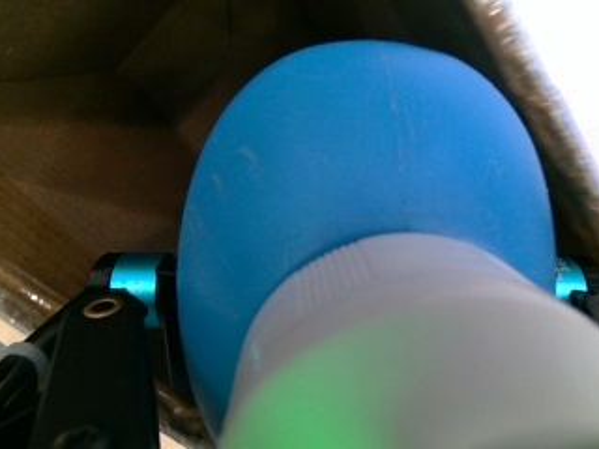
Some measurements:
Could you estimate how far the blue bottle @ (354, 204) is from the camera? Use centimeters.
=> Its depth is about 8.0 cm.
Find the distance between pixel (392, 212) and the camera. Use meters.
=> Around 0.080 m.
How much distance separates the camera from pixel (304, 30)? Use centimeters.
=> Close to 21.6 cm.
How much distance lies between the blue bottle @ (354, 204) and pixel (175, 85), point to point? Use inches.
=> Just about 6.9 in.
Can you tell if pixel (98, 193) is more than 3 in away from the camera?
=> Yes.
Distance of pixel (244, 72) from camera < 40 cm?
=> Yes.
